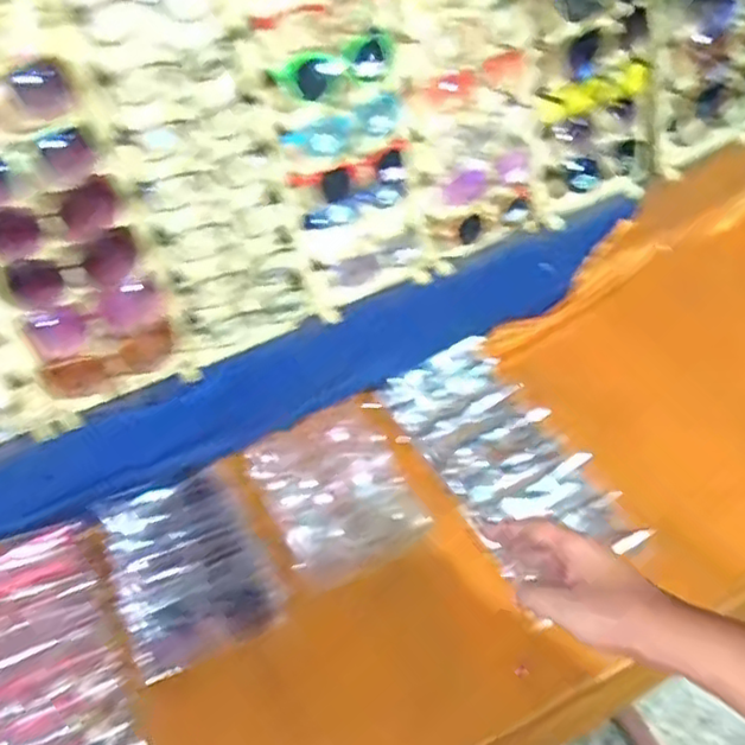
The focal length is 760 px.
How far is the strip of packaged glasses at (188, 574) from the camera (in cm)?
81.7
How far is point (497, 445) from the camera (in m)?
0.856
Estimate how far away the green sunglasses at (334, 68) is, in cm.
76.4
